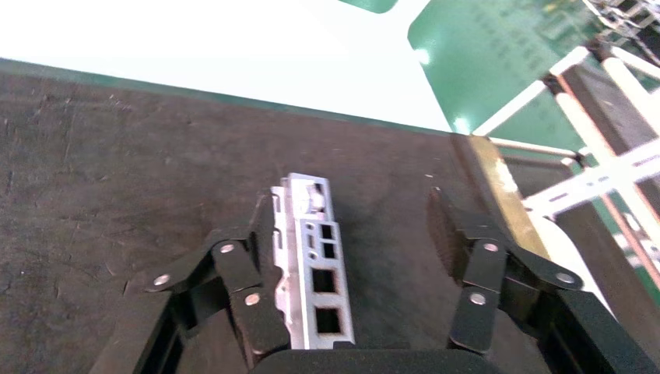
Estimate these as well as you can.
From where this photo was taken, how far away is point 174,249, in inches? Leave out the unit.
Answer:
7.3
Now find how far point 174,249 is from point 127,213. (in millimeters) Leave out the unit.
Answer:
31
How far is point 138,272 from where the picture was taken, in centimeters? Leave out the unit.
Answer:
17.3
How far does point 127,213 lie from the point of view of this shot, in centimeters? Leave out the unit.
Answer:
18.1
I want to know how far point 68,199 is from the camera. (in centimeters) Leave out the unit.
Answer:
17.1
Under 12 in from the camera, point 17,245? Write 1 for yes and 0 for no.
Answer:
1
